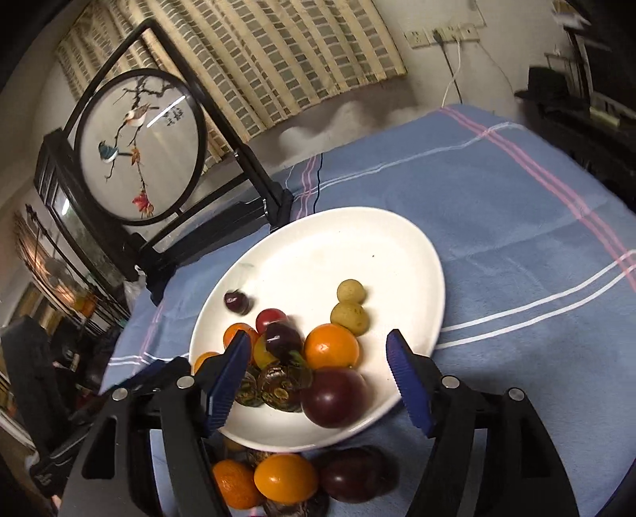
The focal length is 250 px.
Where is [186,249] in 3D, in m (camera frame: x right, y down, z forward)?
(-0.271, -0.042, 0.445)

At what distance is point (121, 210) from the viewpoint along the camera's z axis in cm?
35.2

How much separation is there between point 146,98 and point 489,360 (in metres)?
0.536

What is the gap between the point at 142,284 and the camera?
3.587 feet

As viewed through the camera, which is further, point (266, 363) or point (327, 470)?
point (266, 363)

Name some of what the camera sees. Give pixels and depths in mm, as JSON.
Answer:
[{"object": "plate", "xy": [358, 247], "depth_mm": 256}]

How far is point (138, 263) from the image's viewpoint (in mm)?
435

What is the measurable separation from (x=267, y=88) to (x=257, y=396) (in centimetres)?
97.1

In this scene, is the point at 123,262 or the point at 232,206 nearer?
the point at 232,206

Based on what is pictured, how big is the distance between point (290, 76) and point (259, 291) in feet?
2.683

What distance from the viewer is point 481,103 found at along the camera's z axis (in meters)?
0.673

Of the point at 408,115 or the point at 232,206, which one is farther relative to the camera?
the point at 408,115

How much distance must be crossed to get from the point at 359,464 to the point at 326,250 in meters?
0.220

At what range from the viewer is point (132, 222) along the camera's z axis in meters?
0.370

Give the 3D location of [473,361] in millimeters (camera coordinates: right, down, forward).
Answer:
(105, 62, 134)

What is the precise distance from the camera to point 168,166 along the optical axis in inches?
13.09

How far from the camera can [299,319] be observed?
9.08 inches

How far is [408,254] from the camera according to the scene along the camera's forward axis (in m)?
0.202
